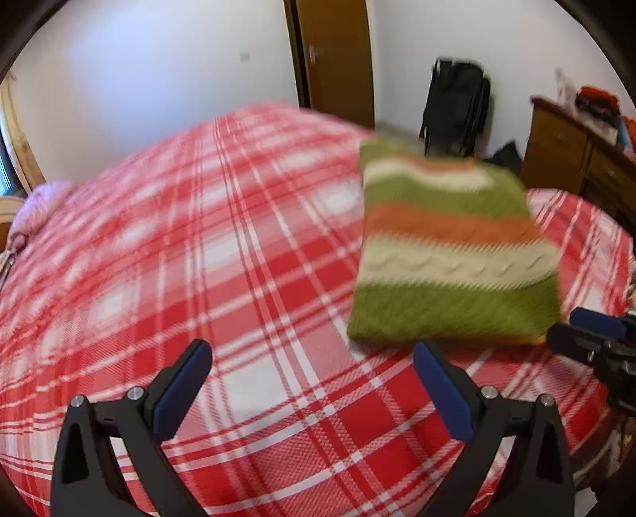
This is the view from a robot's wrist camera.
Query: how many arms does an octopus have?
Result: An octopus has eight arms.
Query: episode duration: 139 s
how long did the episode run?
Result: 139 s
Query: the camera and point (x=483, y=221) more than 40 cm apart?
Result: No.
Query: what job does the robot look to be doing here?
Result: Probably folding or moving a knitted textile
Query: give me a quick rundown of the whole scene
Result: It's a bedroom with a large bed under a checked cover, and a folded green, orange and cream knit piece lying on top. Black gripper fingers with blue pads reach in from the bottom and right edges. Behind the bed there's a brown door, a black bag against the wall and a wooden dresser with clutter on it.
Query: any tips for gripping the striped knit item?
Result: Pinch several layers at a folded edge and lift slowly so the knit doesn't snag or unfold.
